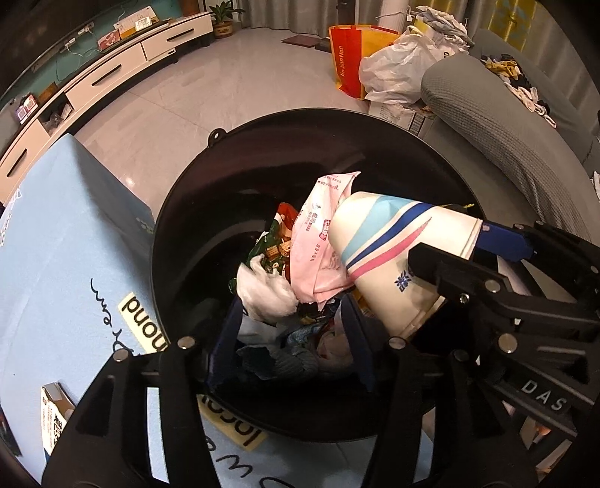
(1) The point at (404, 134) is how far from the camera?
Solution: approximately 15.7 centimeters
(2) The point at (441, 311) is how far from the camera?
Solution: approximately 9.9 centimeters
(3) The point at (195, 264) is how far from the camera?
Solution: approximately 14.3 centimeters
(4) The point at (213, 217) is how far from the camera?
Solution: approximately 16.2 centimeters
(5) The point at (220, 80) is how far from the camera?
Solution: approximately 96.1 centimeters
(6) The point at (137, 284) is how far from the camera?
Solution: approximately 11.6 centimeters
